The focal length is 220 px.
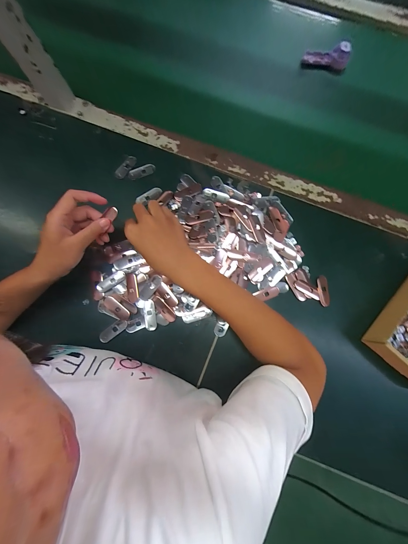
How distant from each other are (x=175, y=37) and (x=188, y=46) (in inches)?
1.40

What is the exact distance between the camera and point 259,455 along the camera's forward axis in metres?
0.166

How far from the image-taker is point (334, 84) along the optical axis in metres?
0.503

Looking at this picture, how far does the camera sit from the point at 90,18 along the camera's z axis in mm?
547

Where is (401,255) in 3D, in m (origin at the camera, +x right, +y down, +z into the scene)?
(0.340, -0.027, 0.368)

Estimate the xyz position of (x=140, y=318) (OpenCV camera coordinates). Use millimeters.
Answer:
(-106, 78, 359)

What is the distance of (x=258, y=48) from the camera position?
552mm

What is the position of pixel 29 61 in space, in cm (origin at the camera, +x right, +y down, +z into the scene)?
(-26.9, -32.3, 35.5)

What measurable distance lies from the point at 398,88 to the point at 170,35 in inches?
20.95

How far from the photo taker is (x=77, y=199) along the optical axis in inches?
11.94

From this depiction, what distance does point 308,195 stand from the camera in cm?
39.9

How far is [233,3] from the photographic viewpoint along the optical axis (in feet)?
1.786

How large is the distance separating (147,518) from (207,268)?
0.242m

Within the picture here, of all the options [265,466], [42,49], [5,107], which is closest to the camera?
[265,466]

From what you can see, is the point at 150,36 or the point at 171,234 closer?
the point at 171,234

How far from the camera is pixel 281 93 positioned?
48.7cm

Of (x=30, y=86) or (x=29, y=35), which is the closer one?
(x=29, y=35)

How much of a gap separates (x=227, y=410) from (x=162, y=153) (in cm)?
43.0

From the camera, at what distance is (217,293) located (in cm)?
30.2

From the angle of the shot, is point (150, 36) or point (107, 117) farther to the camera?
point (150, 36)

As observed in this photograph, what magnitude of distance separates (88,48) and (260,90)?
35.7cm

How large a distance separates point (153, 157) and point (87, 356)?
35.5 centimetres

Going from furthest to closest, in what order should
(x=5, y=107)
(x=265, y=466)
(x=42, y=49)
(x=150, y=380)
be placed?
(x=5, y=107)
(x=42, y=49)
(x=150, y=380)
(x=265, y=466)
